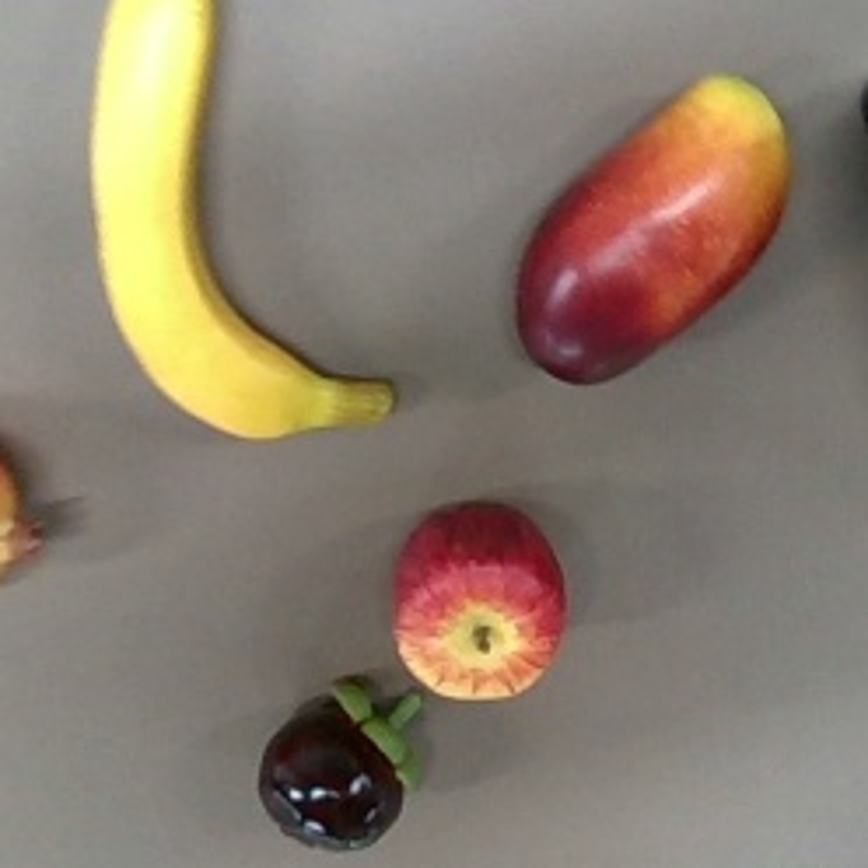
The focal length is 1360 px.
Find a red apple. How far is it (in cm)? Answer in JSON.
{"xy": [474, 579], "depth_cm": 50.0}
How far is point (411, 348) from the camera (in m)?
0.527
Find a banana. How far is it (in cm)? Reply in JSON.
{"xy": [194, 344], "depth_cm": 49.0}
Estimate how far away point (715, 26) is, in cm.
48.5
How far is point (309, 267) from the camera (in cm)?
51.4
